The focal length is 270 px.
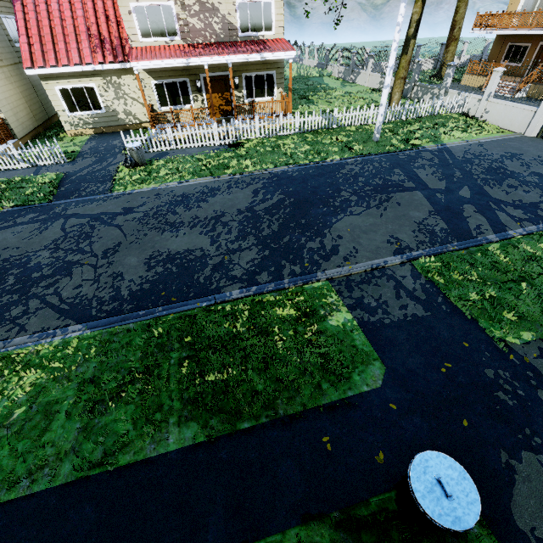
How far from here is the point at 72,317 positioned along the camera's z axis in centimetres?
610

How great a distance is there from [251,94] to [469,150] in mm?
12145

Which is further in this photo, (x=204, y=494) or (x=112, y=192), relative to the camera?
(x=112, y=192)

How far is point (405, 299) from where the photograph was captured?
6.01 meters

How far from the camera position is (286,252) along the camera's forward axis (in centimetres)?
753

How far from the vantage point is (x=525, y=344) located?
5.02 m

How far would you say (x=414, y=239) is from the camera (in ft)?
25.5

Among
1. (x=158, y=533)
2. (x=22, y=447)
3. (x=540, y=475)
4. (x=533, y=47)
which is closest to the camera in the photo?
(x=158, y=533)

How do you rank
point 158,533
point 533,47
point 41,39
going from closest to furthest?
point 158,533
point 41,39
point 533,47

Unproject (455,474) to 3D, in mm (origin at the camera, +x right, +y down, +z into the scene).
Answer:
(1979, 2190, 2926)

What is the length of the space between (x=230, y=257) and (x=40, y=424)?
493 cm

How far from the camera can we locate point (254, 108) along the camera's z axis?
15.2m

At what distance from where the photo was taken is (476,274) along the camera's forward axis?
648cm

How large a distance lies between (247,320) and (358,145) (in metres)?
11.7

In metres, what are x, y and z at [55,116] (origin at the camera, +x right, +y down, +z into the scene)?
(-15.37, -11.02, 19.33)

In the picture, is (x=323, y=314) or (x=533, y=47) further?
(x=533, y=47)

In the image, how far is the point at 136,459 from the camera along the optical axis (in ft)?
12.8

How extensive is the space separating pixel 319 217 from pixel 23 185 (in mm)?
12233

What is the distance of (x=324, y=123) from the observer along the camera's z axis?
629 inches

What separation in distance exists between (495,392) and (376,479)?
251 cm

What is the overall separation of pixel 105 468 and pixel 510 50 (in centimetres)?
3610

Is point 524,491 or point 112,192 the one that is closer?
point 524,491

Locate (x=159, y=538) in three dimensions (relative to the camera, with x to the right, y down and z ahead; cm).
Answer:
(-136, 323, 329)
